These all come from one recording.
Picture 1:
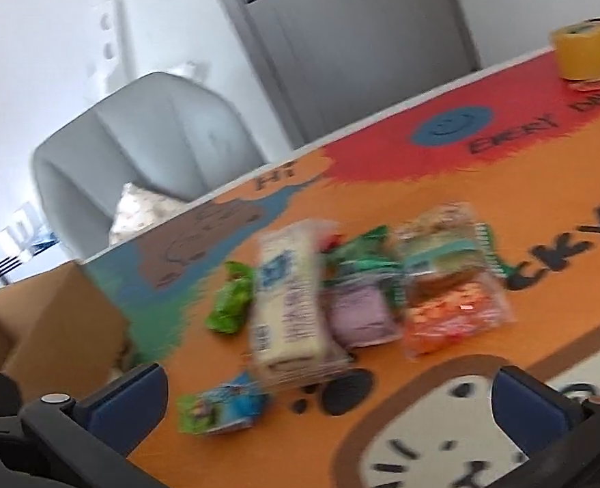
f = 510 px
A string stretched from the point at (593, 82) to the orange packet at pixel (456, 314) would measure 37 centimetres.
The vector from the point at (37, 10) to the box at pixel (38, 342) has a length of 197 centimetres.
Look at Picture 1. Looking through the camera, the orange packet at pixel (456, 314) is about 28 centimetres away.
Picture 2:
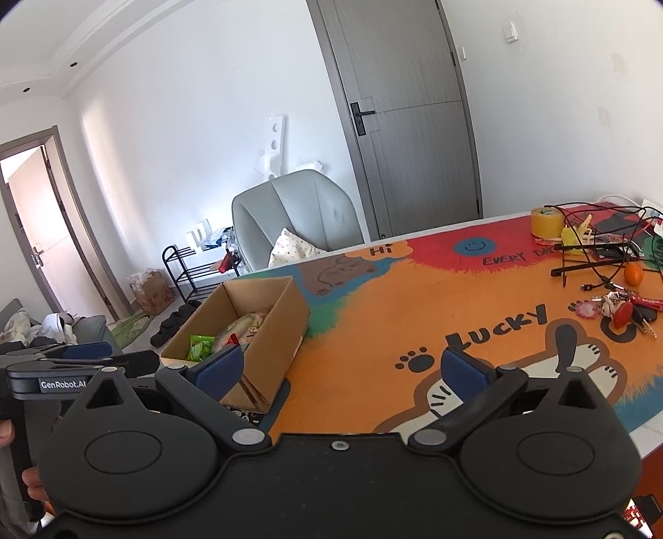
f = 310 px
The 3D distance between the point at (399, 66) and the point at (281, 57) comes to 79 centimetres.
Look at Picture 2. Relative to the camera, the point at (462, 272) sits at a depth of 56 centimetres.
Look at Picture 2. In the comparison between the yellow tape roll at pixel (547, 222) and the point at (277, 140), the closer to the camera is the yellow tape roll at pixel (547, 222).
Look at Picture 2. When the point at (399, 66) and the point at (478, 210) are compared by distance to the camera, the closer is the point at (399, 66).
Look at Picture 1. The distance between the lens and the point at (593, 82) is 47 centimetres.
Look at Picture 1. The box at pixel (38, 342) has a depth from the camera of 32 centimetres.
